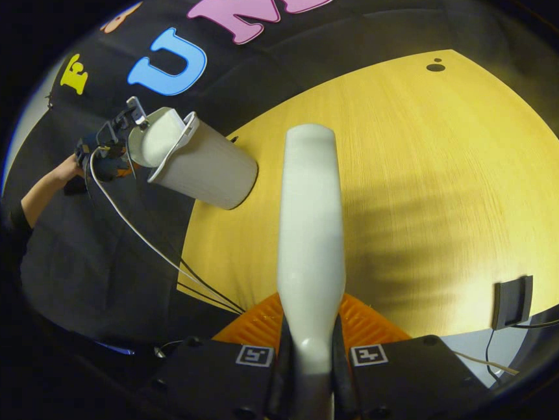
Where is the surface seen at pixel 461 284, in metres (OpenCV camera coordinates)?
(0.227, 0.110, 0.172)

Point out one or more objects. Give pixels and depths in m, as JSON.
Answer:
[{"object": "small broom", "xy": [309, 231], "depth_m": 0.107}, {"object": "worktop", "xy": [406, 186], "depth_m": 0.277}]

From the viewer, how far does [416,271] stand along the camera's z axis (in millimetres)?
224

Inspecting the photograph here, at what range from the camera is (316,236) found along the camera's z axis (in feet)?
0.348

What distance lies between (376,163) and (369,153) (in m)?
0.032

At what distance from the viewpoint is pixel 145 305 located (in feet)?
2.391

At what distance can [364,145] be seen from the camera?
0.362 m

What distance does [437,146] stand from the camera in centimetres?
25.8

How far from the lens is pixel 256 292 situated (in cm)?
40.6

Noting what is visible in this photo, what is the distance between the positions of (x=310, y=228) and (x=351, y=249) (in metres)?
0.228

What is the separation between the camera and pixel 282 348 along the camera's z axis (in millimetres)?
74

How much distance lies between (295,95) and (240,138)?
29.0cm

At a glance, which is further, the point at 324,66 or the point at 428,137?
the point at 324,66

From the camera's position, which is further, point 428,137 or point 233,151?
point 233,151

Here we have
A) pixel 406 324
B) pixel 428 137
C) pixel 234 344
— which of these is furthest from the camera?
pixel 428 137

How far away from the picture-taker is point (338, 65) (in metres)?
0.500

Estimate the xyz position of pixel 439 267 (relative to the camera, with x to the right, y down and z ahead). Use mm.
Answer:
(208, 87, 203)

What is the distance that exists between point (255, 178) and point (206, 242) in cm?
29.1
